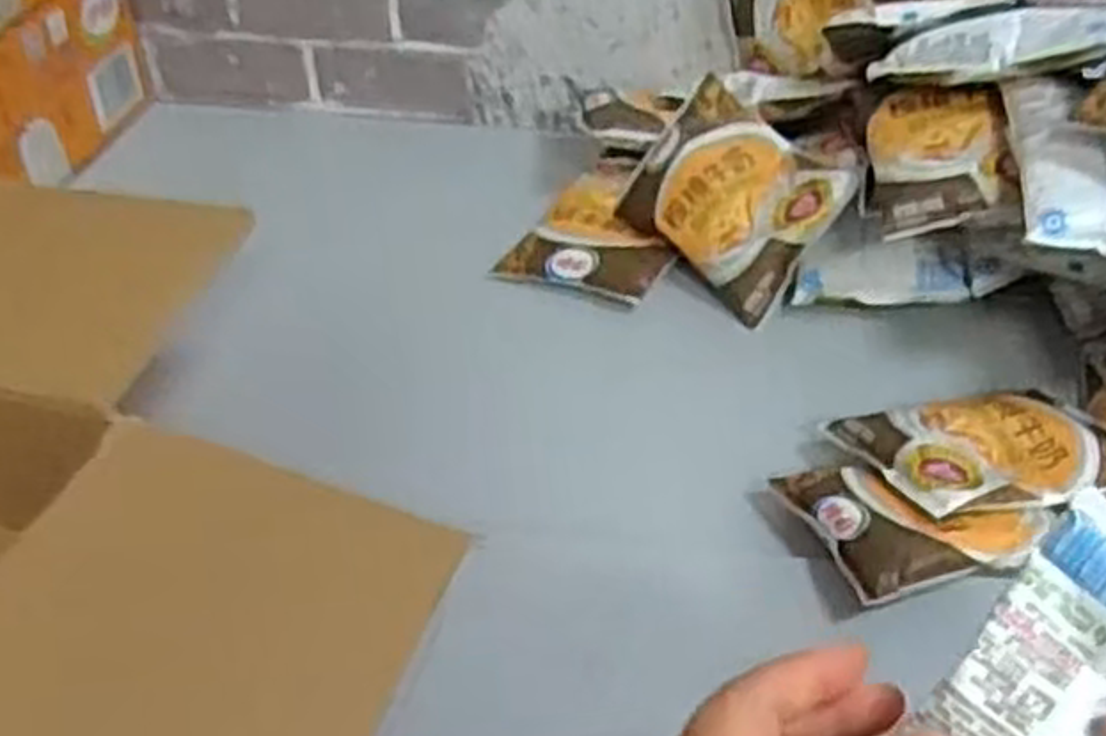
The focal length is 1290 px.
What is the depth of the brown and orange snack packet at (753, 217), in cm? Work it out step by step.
Edge pixels: (855, 148), (731, 316)
True size ≈ 11.7 cm
Apparent size = √((855 − 731)² + (316 − 148)²) = 209 px
Distance from the camera = focal length × true size / apparent size = 1290 × 11.7 / 209 = 72.2 cm
